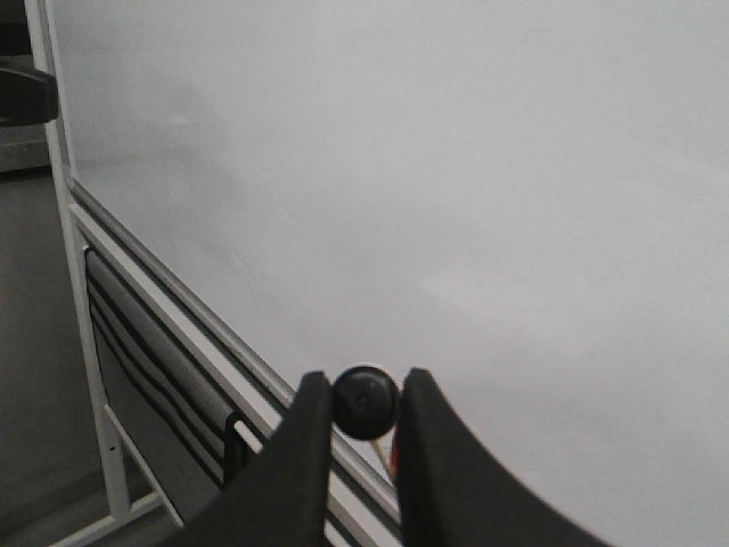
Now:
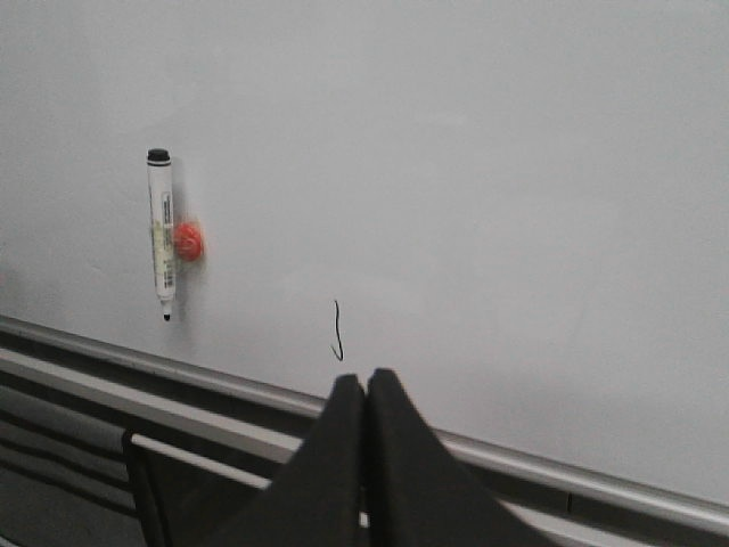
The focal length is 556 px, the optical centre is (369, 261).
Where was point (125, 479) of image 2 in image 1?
[222, 455]
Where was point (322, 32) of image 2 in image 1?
[596, 122]
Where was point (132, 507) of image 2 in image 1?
[221, 480]
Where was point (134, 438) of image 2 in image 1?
[237, 425]
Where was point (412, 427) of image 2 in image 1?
on the gripper
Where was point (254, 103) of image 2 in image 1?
[461, 174]
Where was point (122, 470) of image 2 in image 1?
[221, 447]
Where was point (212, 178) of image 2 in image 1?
[381, 235]
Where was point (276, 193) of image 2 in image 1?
[452, 289]
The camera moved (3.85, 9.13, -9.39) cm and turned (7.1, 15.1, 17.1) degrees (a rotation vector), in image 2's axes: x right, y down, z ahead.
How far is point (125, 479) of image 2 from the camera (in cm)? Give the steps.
Match in image 1: (222, 455)
Lens distortion: small
With the camera's turn undone = (222, 455) rotated by (-7.1, -15.1, -17.1) degrees = (126, 626)
Parallax in y = 626 - 479 = 147 px
Pixels from centre = 626 - 261 = 365 px
Depth = (focal length × move down - pixels from centre × move ahead) / parallax = (556 × 9.13 - 365 × (-9.39)) / 147 = (5076.28 - (-3427.35)) / 147 = 8503.63 / 147 = 57.8 cm
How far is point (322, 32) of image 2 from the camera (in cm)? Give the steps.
Match in image 1: (596, 122)
Lens distortion: small
With the camera's turn undone = (596, 122) rotated by (-7.1, -15.1, -17.1) degrees = (401, 164)
Parallax in y = 164 - 32 = 132 px
Pixels from centre = 164 - 261 = -97 px
Depth = (focal length × move down - pixels from centre × move ahead) / parallax = (556 × 9.13 - (-97) × (-9.39)) / 132 = (5076.28 - 910.83) / 132 = 4165.45 / 132 = 31.6 cm
